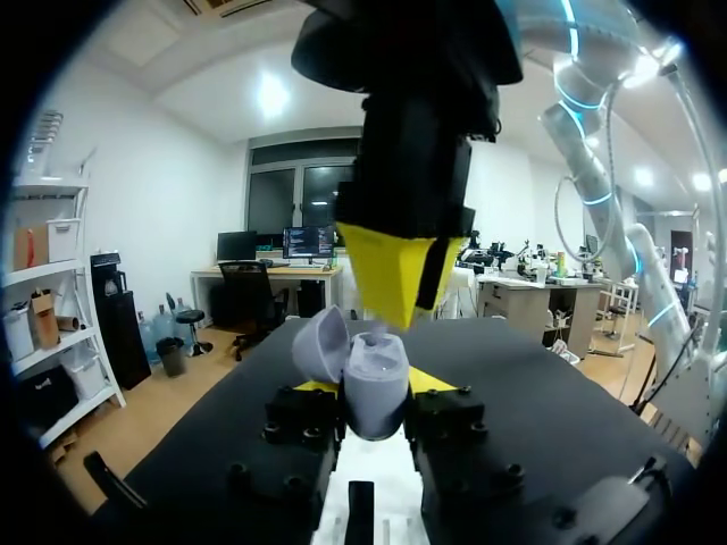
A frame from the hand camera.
[INFO] lavender earbud case position in the image: column 377, row 390
